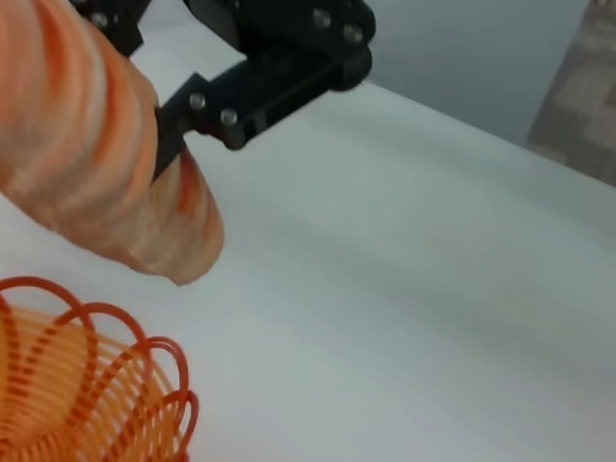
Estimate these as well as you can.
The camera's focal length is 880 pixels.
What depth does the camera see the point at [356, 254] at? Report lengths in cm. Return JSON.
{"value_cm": 52.2}
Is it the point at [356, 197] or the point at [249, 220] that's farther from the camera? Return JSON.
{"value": "point at [356, 197]"}
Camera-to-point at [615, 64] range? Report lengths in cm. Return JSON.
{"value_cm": 484.5}
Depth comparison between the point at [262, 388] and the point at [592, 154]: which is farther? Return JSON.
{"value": "point at [592, 154]"}
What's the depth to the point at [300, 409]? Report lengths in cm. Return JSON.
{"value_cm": 37.8}
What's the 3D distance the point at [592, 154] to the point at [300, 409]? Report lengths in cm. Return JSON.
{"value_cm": 301.6}
